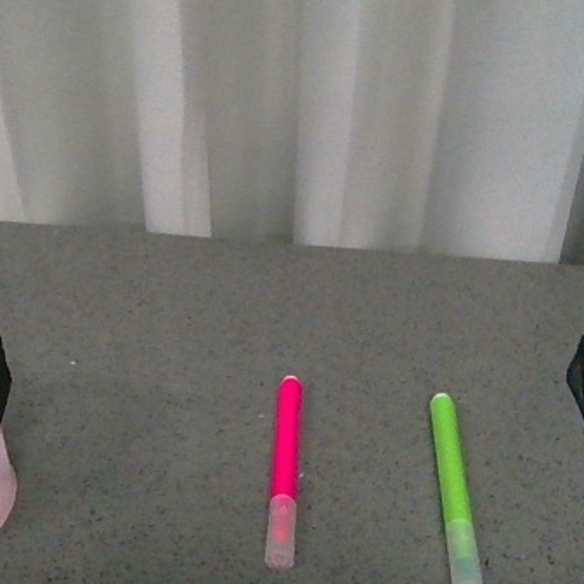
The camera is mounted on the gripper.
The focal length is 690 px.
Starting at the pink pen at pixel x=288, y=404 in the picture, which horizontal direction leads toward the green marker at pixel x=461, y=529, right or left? Right
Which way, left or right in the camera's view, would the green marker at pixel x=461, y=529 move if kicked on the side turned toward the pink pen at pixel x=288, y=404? Right
